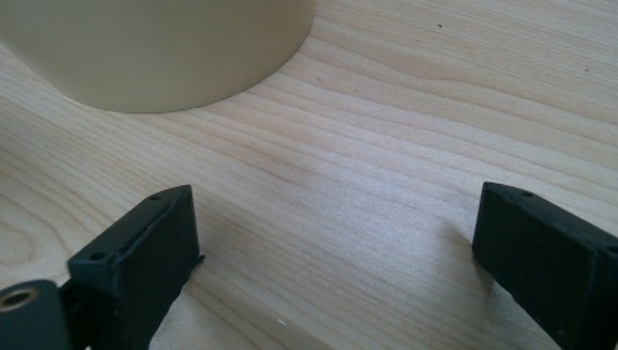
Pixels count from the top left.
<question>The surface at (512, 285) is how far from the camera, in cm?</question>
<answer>About 7.5 cm.</answer>
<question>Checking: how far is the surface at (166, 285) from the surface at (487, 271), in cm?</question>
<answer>9.0 cm or so.</answer>
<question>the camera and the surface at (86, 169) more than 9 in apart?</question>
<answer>No</answer>
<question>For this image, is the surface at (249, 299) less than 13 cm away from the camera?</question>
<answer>Yes</answer>
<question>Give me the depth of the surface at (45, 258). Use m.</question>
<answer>0.098 m from the camera.</answer>
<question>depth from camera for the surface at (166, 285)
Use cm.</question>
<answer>Maybe 6.5 cm.</answer>
